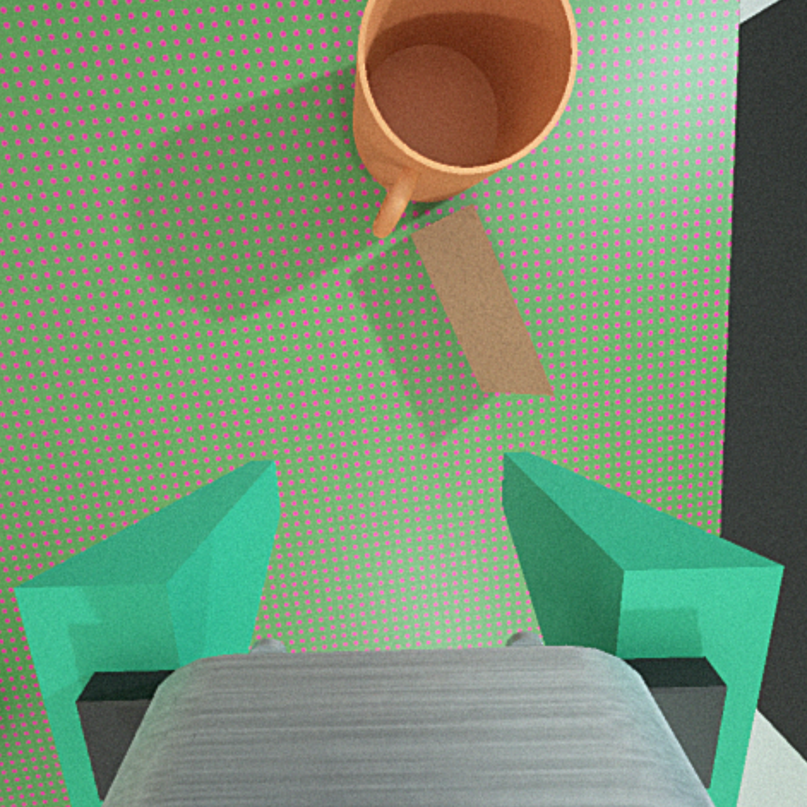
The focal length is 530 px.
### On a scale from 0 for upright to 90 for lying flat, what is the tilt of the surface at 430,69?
90°.

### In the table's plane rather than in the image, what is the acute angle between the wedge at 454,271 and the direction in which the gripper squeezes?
66°.

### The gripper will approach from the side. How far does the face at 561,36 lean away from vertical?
1°.

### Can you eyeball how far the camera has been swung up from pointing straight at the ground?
16°.

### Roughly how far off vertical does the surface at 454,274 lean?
24°.

